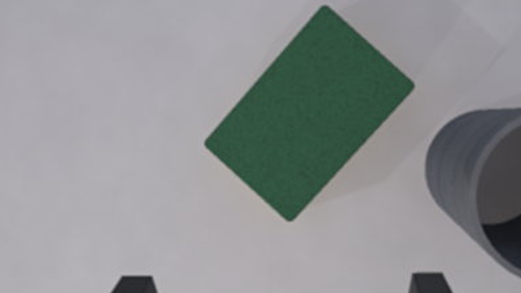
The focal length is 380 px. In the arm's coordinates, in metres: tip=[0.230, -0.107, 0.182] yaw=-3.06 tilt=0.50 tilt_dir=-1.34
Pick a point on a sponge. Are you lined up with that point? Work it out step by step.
Sponge: pixel (309, 113)
Going straight down, the gripper lands at: (312, 205)
Offset right in the picture ≈ 0.001 m
Offset up in the picture ≈ 0.060 m
Picture right, in the arm's axes = (cos(yaw), sin(yaw)) = (cos(-3.06), sin(-3.06)) = (-0.997, -0.082)
Picture up, in the arm's axes = (-sin(yaw), cos(yaw)) = (0.082, -0.997)
Move = offset right · picture right + offset up · picture up = 0.001 · (-0.997, -0.082) + 0.060 · (0.082, -0.997) = (0.004, -0.060) m
New position = tip + move = (0.230, -0.107) + (0.004, -0.060) = (0.234, -0.167) m
Distance to move = √(0.004² + (-0.060)²) = 0.060 m
Lined up (within 0.02 m)? 0.060 ≥ 0.02, so no
